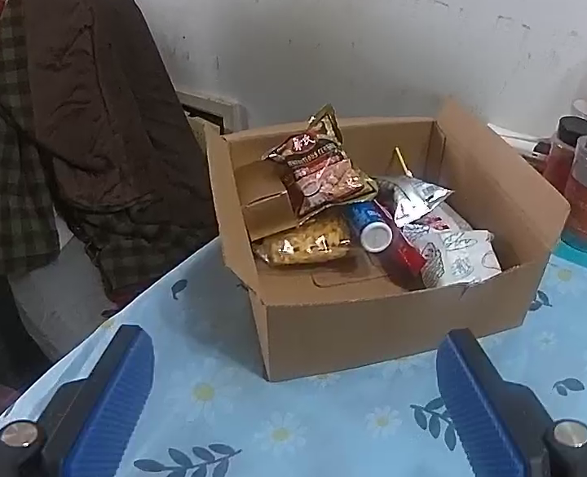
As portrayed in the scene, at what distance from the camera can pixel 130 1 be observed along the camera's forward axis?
877mm

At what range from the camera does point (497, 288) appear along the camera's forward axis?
0.356m

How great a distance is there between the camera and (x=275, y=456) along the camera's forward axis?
0.322 metres

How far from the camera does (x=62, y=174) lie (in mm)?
789

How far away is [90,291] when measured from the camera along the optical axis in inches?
32.90

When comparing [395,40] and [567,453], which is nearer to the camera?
[567,453]

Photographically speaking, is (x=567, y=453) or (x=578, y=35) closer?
(x=567, y=453)

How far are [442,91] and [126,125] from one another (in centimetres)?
57.5

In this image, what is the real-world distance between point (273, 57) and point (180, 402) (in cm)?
74.9

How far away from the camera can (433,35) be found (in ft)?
2.315

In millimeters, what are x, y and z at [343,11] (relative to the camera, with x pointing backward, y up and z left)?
(-782, 381, -86)

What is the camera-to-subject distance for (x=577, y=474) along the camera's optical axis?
0.065 m

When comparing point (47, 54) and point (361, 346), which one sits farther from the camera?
point (47, 54)

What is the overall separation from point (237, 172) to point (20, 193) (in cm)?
45.5

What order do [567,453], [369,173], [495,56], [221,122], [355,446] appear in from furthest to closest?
[221,122], [495,56], [369,173], [355,446], [567,453]

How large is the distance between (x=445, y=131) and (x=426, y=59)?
0.279 meters

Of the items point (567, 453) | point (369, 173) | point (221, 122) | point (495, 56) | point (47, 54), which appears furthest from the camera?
point (221, 122)

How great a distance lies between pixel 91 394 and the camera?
87 mm

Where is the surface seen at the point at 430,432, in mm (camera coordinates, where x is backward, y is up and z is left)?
(-334, -141, -98)

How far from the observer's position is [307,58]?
0.877 m

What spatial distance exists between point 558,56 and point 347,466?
1.955 ft

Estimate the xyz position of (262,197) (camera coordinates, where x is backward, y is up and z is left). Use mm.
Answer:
(-433, 35, 27)

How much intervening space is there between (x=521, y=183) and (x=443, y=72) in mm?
389
